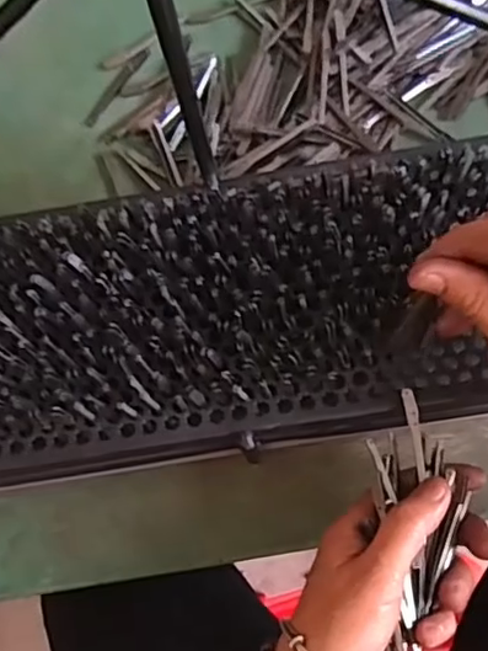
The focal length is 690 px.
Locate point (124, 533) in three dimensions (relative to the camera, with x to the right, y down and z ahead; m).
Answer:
(-0.072, 0.126, 0.406)

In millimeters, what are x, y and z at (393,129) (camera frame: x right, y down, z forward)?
(97, -120, 467)

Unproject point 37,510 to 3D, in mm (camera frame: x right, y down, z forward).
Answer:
(-127, 115, 419)

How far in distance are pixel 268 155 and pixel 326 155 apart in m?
0.037

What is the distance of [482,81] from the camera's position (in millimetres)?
476

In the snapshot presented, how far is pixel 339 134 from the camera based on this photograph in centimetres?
46.9

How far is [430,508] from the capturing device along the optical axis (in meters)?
0.308

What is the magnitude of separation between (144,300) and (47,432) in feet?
0.284

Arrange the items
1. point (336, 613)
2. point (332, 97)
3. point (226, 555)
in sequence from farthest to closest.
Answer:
1. point (332, 97)
2. point (226, 555)
3. point (336, 613)

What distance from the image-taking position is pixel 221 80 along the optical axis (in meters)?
0.494

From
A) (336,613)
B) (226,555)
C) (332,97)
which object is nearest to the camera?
(336,613)

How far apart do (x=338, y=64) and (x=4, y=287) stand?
259 millimetres

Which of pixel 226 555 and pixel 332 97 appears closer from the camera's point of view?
pixel 226 555

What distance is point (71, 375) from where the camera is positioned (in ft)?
1.180

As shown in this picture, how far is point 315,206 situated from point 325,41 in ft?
0.540

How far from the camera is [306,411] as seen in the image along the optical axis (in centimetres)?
35.1

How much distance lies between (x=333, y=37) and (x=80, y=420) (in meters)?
0.295

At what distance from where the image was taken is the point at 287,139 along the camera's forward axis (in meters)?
0.472

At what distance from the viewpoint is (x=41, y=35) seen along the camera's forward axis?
523 mm

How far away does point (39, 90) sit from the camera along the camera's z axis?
0.516 metres

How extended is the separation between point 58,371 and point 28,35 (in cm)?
27.4
